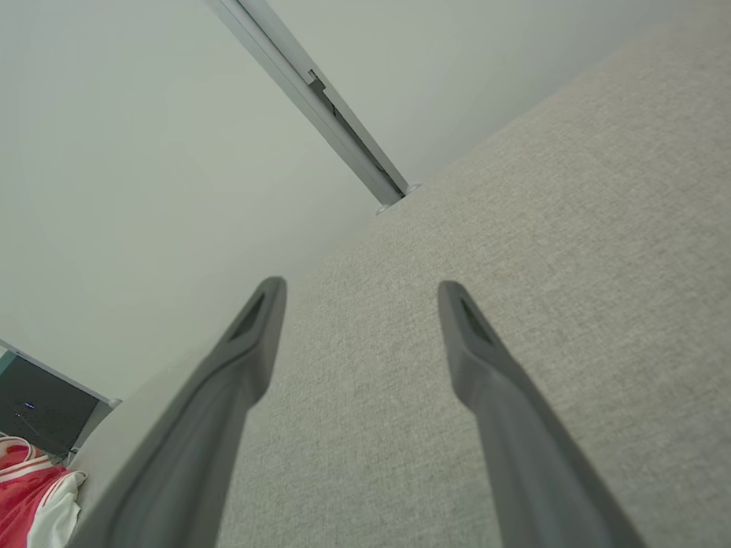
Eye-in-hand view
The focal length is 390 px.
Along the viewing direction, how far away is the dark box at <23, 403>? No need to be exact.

It's roughly 1602mm from the lens.

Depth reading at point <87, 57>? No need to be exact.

570mm or so.

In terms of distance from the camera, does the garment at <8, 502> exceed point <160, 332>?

no

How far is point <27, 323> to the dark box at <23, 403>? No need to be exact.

Best guess: 1042mm.

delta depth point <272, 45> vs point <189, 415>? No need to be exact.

Point <272, 45> is farther by 505mm.

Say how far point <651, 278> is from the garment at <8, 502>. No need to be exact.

Roughly 636mm in a straight line.

